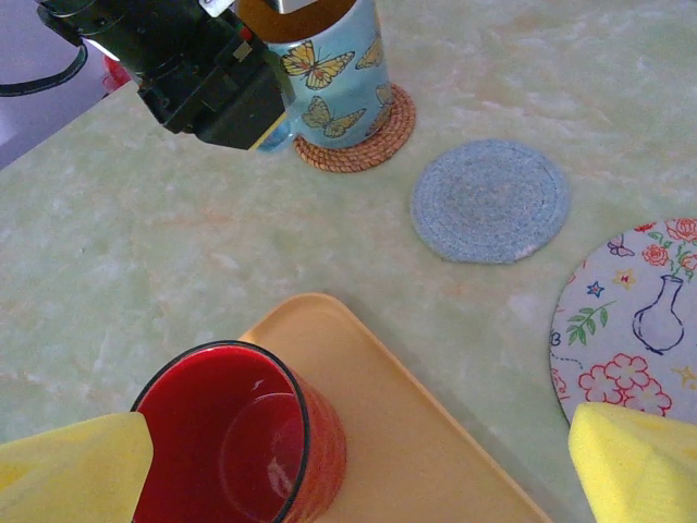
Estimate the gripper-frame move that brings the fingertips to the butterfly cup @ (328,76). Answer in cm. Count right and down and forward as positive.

-1.7, -6.6, 23.1

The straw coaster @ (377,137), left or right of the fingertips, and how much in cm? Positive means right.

1.9

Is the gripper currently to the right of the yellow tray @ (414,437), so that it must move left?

No

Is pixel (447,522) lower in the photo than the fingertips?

Yes

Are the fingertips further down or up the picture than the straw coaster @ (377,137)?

Down

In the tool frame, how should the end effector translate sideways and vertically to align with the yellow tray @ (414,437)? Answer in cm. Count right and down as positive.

3.4, 11.8

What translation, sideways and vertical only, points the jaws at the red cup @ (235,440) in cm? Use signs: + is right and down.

-7.1, 13.1

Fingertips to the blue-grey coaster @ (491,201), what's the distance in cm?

24.1

